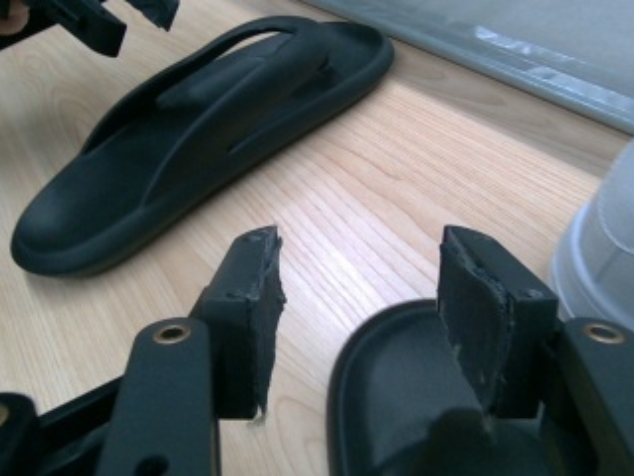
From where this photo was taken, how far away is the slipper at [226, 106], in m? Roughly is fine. About 0.24 m.
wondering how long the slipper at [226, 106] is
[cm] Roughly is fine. About 28 cm.
